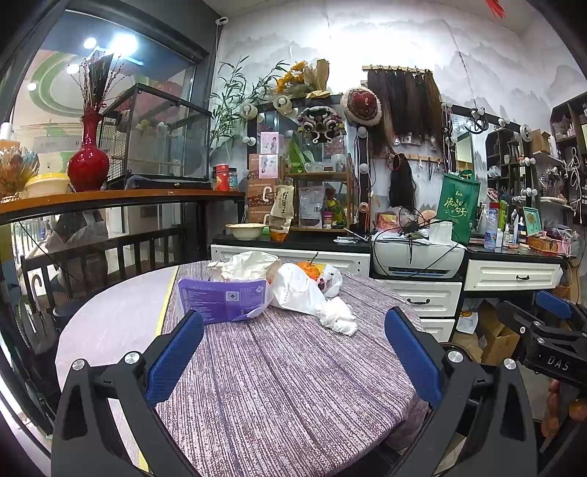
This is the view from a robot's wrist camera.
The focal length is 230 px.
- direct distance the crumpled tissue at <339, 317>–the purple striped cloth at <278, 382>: 15.9 cm.
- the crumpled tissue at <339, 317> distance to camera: 36.1 cm.
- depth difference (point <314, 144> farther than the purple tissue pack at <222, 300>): 86.9 cm.
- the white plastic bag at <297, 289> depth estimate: 42.6 cm.
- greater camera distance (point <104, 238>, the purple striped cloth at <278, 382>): Point <104, 238>.
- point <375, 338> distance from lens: 33.3 cm.
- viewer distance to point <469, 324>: 93.1 cm.
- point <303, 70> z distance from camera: 111.4 cm.
